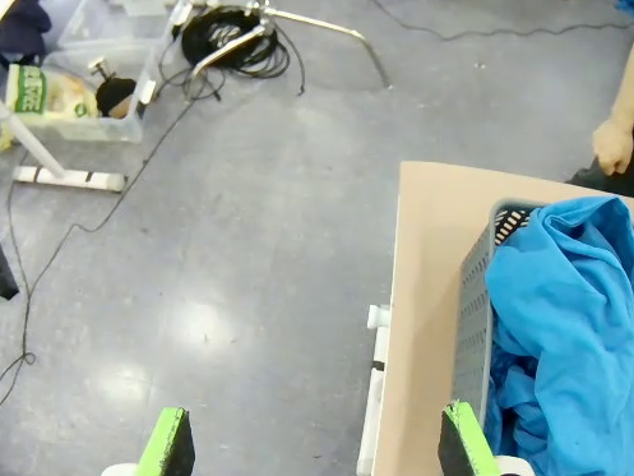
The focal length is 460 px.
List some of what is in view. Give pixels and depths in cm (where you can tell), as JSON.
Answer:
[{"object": "plastic box", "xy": [120, 35]}, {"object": "blue shirts", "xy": [567, 340], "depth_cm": 32.3}]

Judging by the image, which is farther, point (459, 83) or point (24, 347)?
point (459, 83)

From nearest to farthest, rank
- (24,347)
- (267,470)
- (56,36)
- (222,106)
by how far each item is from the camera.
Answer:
(267,470) → (24,347) → (222,106) → (56,36)

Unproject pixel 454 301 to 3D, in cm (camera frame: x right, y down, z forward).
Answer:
(15.4, 7.0, 50.0)

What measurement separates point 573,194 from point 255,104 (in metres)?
1.295

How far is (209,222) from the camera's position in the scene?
1.473 meters

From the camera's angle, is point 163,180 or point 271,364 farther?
point 163,180

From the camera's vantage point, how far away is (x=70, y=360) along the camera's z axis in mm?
1326

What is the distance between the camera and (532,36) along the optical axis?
70.12 inches

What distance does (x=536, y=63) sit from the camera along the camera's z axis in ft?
5.646

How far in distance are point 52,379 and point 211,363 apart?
563 millimetres

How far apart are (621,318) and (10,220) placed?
1861 millimetres

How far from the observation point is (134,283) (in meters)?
1.407

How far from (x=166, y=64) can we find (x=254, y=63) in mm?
365

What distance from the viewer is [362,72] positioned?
1.680 metres

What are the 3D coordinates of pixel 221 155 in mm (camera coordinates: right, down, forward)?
(-327, -288, 1561)

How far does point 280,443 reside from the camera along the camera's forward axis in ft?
4.067

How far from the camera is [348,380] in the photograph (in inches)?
51.10
